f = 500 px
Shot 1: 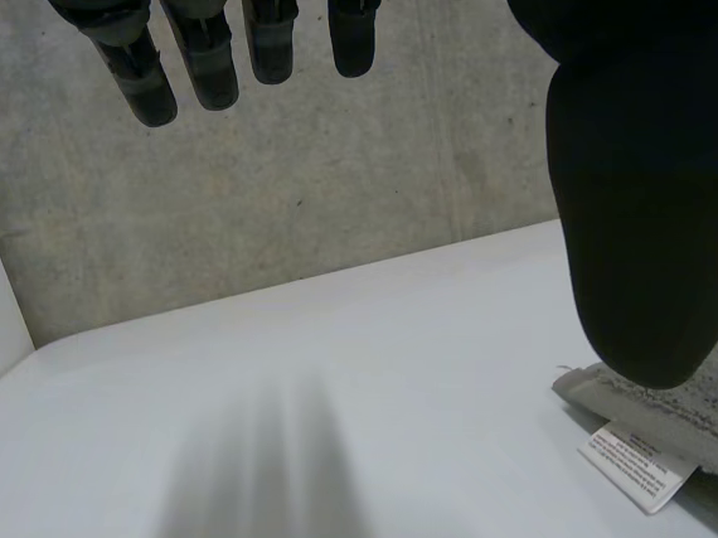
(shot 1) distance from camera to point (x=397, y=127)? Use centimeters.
65.4 cm

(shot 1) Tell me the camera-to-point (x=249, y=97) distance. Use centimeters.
61.3 cm

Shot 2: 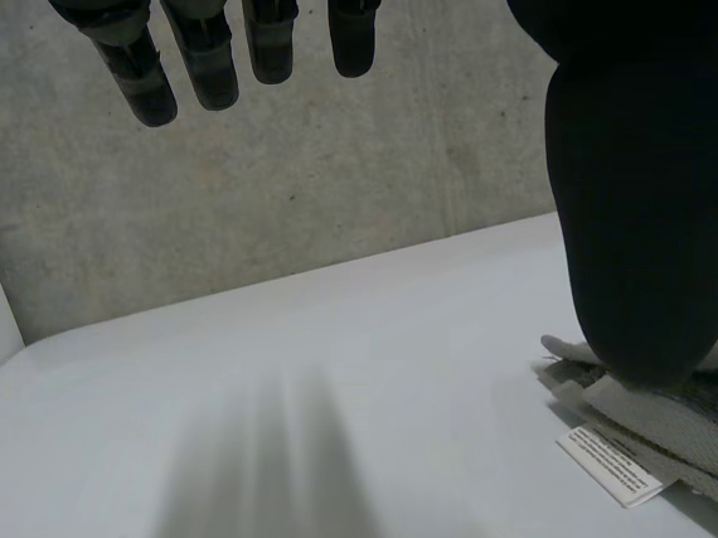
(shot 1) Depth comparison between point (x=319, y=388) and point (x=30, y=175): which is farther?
point (x=30, y=175)

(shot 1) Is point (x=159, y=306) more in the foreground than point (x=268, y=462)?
no

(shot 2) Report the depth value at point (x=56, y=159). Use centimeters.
58.7 cm

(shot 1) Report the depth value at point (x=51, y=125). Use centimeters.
58.0 cm

